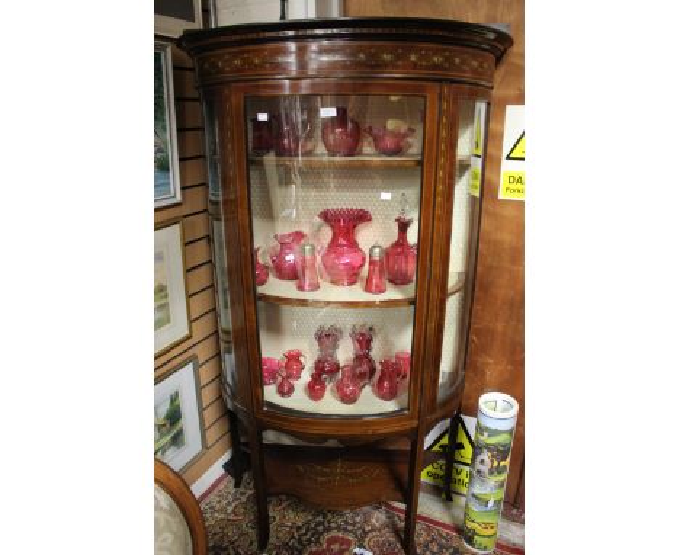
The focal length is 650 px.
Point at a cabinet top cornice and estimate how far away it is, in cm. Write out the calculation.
Pixel: (350, 32)
Endpoints: (185, 32), (507, 35)
Apparent span = √((507 - 185)² + (35 - 32)²) = 322 px
Real span ≈ 96.2 cm
Distance = focal length · real span / apparent span = 650 · 96.2 / 322 = 194.2 cm
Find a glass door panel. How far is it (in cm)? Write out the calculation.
Pixel: (336, 249)
Endpoints: (333, 98), (336, 414)
Apparent span = √((336 - 333)² + (414 - 98)²) = 316 px
Real span ≈ 113.9 cm
Distance = focal length · real span / apparent span = 650 · 113.9 / 316 = 234.3 cm
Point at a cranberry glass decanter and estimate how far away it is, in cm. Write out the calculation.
Pixel: (401, 252)
Endpoints: (400, 284), (403, 195)
Apparent span = √((403 - 400)² + (284 - 195)²) = 89 px
Real span ≈ 31.6 cm
Distance = focal length · real span / apparent span = 650 · 31.6 / 89 = 230.8 cm
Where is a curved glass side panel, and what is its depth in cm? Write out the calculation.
Pixel: (462, 241)
Endpoints: (448, 398), (474, 102)
Apparent span = √((474 - 448)² + (398 - 102)²) = 297 px
Real span ≈ 109.0 cm
Distance = focal length · real span / apparent span = 650 · 109.0 / 297 = 238.6 cm
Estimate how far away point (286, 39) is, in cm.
193.8
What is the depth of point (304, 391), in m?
2.453
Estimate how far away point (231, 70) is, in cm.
202.5
